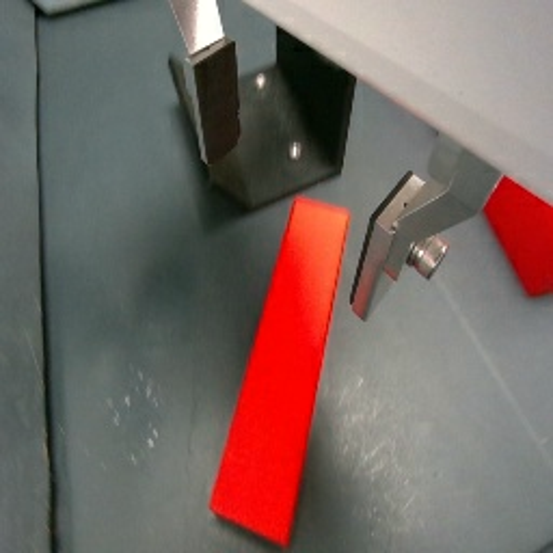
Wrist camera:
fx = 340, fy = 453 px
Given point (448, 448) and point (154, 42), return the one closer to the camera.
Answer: point (448, 448)
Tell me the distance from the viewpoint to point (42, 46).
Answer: 35.8 cm
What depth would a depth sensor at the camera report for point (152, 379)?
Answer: 20.3 cm
